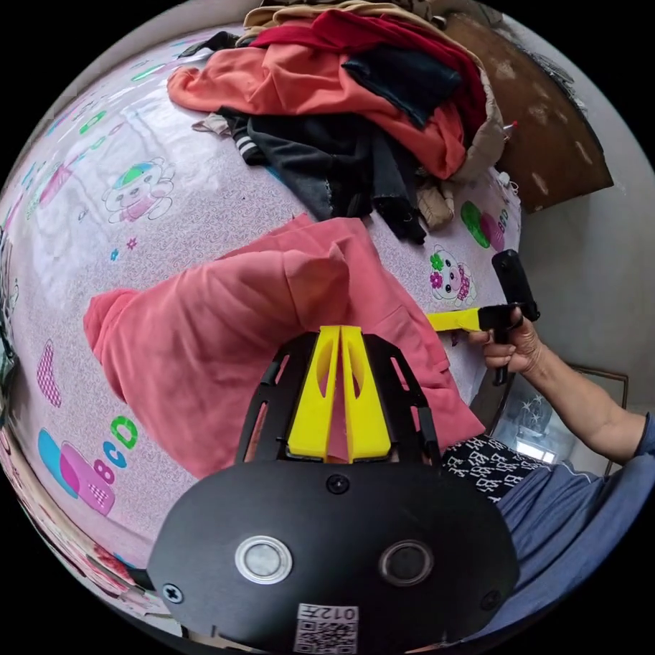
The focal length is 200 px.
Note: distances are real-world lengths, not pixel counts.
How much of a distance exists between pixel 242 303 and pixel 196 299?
34 mm

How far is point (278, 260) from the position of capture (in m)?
0.128

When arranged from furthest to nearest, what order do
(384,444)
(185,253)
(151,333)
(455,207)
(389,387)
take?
1. (455,207)
2. (185,253)
3. (151,333)
4. (389,387)
5. (384,444)

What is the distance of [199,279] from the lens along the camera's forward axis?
0.406ft

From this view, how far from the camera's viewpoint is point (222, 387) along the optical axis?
145 millimetres

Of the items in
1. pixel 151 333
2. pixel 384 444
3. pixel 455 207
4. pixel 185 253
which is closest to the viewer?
pixel 384 444

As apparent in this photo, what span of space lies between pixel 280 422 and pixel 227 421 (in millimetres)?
113

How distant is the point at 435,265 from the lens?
324mm

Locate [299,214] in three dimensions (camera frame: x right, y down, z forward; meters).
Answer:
(-0.038, -0.154, 0.248)

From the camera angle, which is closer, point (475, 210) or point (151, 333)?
point (151, 333)

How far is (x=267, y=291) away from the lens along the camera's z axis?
5.18 inches

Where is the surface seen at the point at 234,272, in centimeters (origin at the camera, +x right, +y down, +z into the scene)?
(-6.2, -3.7, 12.5)

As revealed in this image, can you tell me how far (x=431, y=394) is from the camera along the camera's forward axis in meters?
0.198

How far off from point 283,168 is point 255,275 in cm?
20.7

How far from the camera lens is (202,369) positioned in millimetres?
134

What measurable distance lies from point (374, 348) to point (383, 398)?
0.033m

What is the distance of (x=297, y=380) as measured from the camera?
8.5 cm

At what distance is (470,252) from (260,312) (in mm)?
470

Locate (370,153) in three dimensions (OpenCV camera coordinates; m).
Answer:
(0.067, -0.276, 0.246)

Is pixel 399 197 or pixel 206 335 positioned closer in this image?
pixel 206 335

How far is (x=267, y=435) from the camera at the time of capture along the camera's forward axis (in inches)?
2.50

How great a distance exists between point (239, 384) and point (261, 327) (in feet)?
0.170

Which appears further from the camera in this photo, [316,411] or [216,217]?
[216,217]
